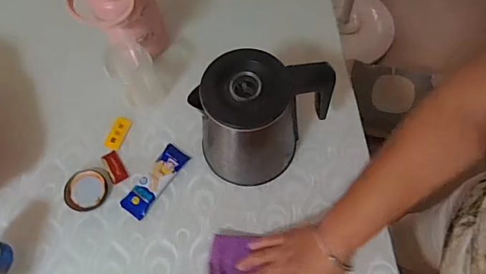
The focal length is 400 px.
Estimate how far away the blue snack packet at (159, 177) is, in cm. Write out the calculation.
Edges: (179, 149), (129, 213)
Actual size ≈ 12.4 cm
Size in the image = √((179 - 129)² + (213 - 149)²) = 81 px
Distance from the camera = focal length × actual size / size in the image = 400 × 12.4 / 81 = 61.2 cm
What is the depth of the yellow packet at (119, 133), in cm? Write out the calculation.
Edges: (126, 117), (109, 149)
Actual size ≈ 5.8 cm
Size in the image = √((126 - 109)² + (149 - 117)²) = 36 px
Distance from the camera = focal length × actual size / size in the image = 400 × 5.8 / 36 = 64.4 cm
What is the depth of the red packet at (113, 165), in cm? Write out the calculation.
Edges: (108, 153), (122, 181)
Actual size ≈ 5.0 cm
Size in the image = √((122 - 108)² + (181 - 153)²) = 31 px
Distance from the camera = focal length × actual size / size in the image = 400 × 5.0 / 31 = 64.5 cm
